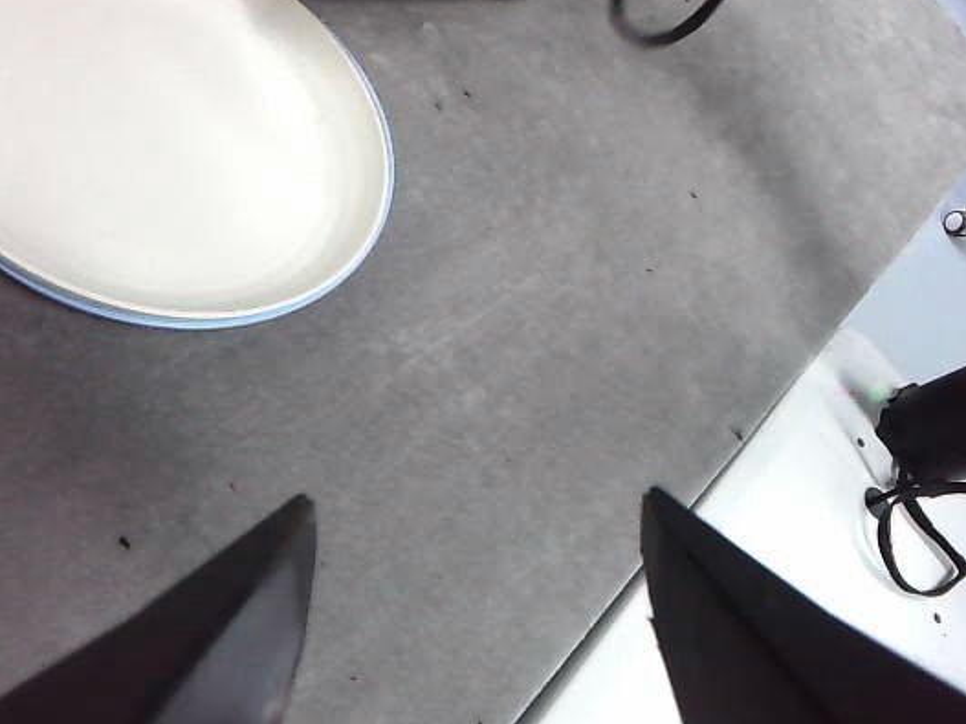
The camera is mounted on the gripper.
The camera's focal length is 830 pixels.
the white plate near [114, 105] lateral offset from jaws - 6.4 inches to the left
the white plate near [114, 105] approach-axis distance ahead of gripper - 10.8 inches
